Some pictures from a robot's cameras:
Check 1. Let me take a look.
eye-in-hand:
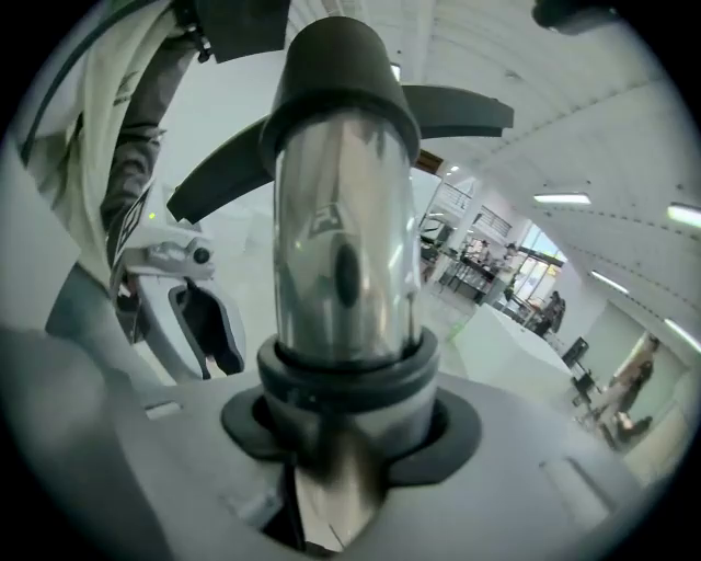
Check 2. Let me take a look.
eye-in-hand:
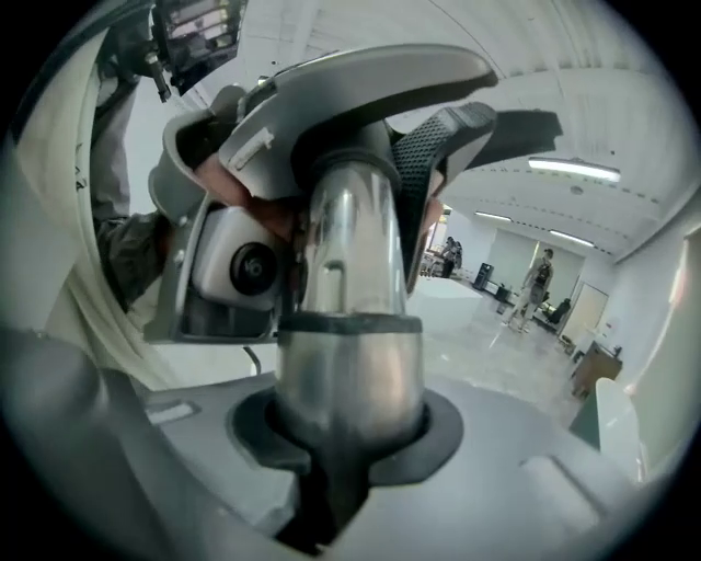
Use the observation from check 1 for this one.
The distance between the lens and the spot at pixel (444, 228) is 12 feet.
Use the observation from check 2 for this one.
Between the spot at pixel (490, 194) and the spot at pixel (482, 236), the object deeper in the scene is the spot at pixel (482, 236).
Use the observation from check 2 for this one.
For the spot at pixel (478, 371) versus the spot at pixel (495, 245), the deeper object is the spot at pixel (495, 245).
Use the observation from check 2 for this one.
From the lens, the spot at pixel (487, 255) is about 18 feet away.
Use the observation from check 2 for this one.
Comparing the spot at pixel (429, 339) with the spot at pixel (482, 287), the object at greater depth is the spot at pixel (482, 287).
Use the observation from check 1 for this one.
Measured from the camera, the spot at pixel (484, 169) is 9 feet away.
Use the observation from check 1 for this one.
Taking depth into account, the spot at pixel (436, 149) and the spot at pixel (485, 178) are 4 feet apart.
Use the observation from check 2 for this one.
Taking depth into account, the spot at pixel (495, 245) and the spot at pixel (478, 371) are 20 feet apart.
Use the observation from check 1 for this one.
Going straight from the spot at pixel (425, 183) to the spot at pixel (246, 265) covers 8 feet.
